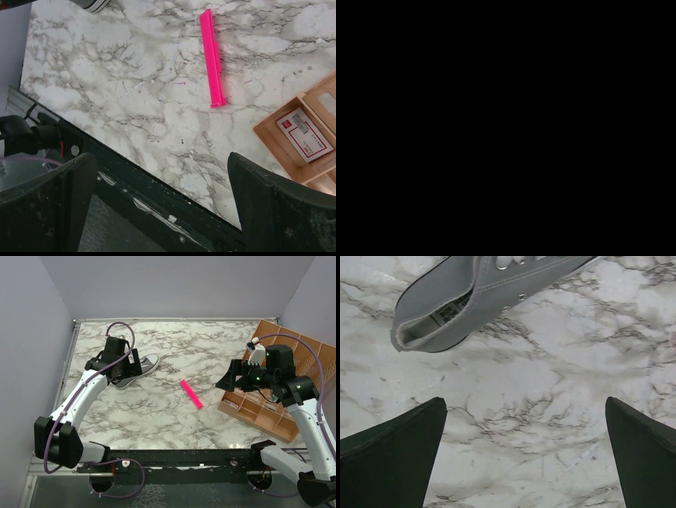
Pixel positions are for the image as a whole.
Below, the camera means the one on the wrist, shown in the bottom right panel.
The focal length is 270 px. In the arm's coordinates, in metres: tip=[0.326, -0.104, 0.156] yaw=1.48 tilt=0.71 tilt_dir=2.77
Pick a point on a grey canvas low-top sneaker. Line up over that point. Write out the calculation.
Grey canvas low-top sneaker: pixel (508, 271)
Spot straight below the gripper: (499, 361)
Gap right in the image ≈ 0.002 m
Gap up in the image ≈ 0.080 m
Image right, in the arm's axes = (cos(yaw), sin(yaw)) = (cos(1.48), sin(1.48)) = (0.091, 0.996)
Image up, in the arm's axes = (-sin(yaw), cos(yaw)) = (-0.996, 0.091)
Move = gap right × image right + gap up × image up = 0.002 × (0.091, 0.996) + 0.080 × (-0.996, 0.091) = (-0.079, 0.009) m
New position = tip + move = (0.326, -0.104) + (-0.079, 0.009) = (0.247, -0.095) m
Distance to move = √((-0.079)² + 0.009²) = 0.080 m
Already lined up (within 0.02 m)? 0.080 ≥ 0.02, so no
